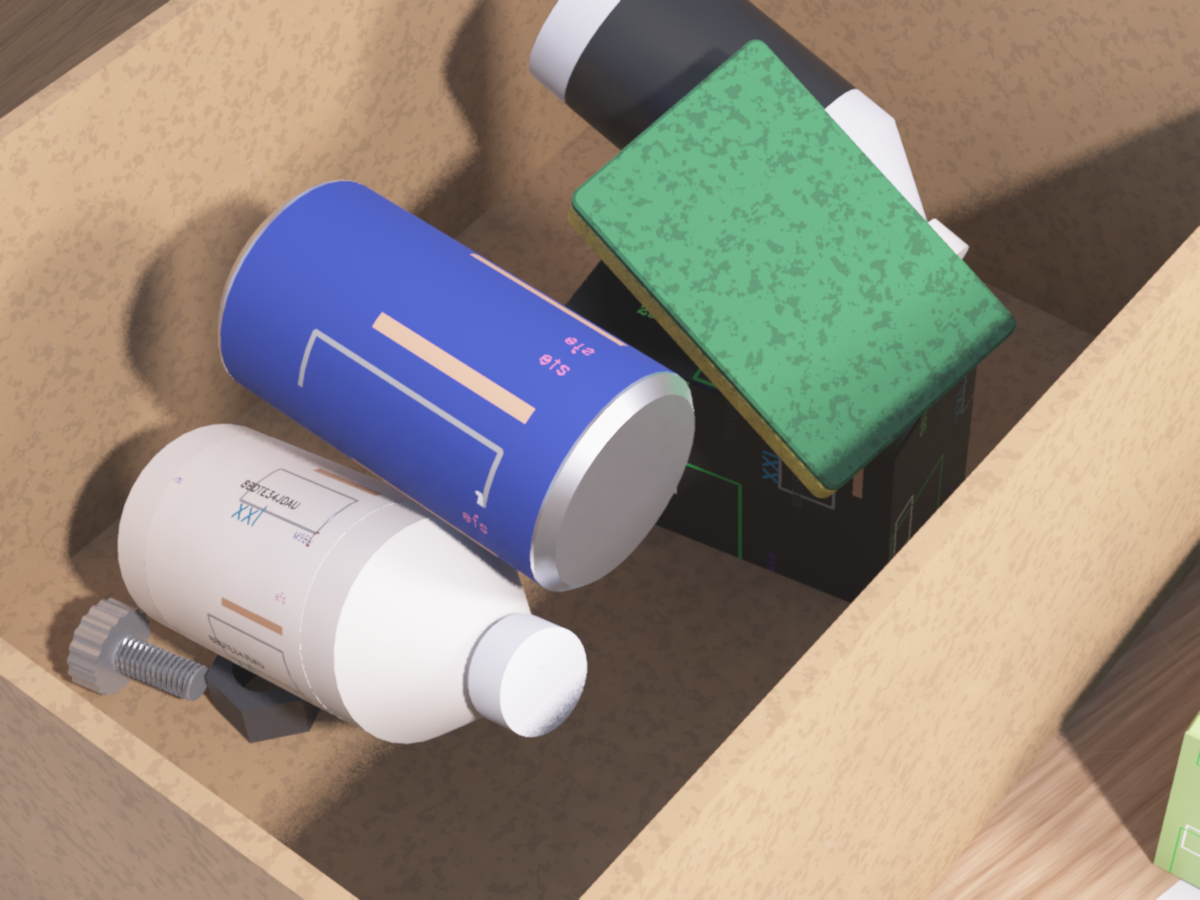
which farther the can at (456, 382) vs the bolt at (128, 654) - The bolt
closer: the bottle at (340, 590) or the surface at (129, 18) - The bottle at (340, 590)
measured depth of the surface at (824, 458) - 26.2 in
